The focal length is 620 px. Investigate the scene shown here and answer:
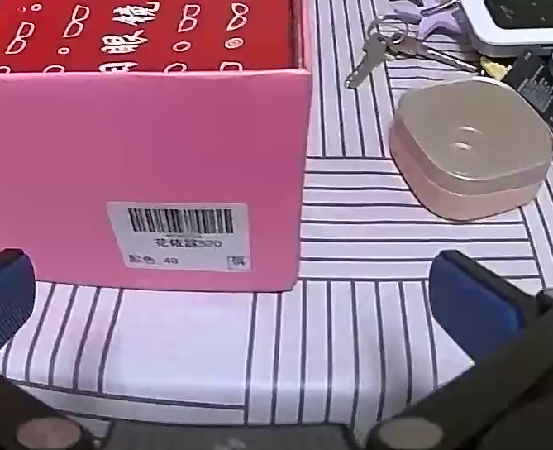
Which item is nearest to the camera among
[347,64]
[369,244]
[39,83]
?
[39,83]

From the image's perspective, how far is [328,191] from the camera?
0.309 meters

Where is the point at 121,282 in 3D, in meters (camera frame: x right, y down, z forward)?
(-0.066, 0.026, 0.260)

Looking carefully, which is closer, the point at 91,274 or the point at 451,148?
the point at 91,274

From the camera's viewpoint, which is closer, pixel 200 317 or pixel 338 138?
pixel 200 317

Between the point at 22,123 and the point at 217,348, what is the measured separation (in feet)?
0.387

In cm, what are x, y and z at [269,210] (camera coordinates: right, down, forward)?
(-0.3, -0.5, 22.3)

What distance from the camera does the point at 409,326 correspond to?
25.5cm

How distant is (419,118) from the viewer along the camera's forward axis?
300 millimetres

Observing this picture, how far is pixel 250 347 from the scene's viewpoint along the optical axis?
0.248 m

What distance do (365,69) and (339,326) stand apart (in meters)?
0.184

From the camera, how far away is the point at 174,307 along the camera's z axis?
0.261m

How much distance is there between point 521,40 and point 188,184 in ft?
0.797

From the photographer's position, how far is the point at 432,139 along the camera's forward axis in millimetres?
289

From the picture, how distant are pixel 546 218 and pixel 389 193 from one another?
83 millimetres

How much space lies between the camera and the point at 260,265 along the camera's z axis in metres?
0.250

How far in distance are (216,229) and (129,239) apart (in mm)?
35

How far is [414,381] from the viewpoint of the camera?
0.780ft

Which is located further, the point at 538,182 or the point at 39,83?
the point at 538,182

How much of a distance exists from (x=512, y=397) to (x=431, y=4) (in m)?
0.393

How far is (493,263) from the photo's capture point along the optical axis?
0.275 meters

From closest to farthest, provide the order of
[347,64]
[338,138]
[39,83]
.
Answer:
[39,83] → [338,138] → [347,64]

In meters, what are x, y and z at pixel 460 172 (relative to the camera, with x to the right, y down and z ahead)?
(0.085, -0.022, 0.276)
